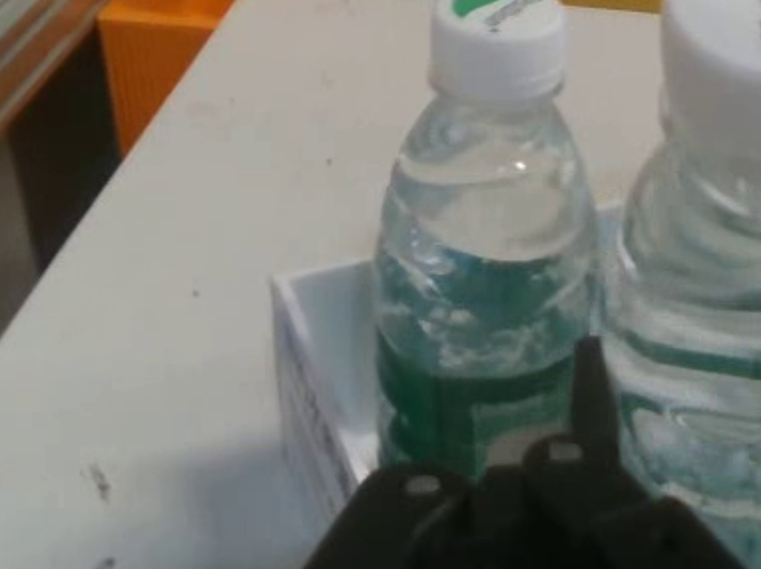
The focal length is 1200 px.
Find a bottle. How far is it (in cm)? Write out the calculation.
Location: (485, 273)
Edge pixels: (381, 229), (594, 229)
Size in pixels = 594 − 381 = 213 px
Physical size ≈ 5.4 cm
Distance from the camera = focal length × physical size / size in pixels = 1200 × 5.4 / 213 = 30.4 cm
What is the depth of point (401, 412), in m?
0.327
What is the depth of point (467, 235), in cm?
29.3
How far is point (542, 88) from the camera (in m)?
0.282
